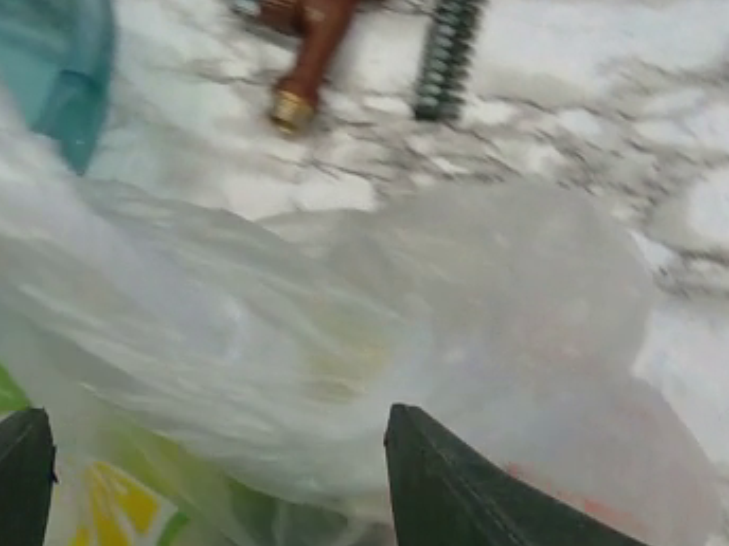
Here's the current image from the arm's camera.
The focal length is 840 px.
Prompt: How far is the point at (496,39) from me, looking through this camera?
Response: Roughly 17.7 inches.

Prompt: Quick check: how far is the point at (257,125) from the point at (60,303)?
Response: Roughly 11.4 inches.

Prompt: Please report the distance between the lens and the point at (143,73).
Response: Roughly 18.5 inches.

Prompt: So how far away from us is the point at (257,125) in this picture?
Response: Roughly 17.7 inches.

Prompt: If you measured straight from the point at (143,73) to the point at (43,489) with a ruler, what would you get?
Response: Roughly 14.9 inches.

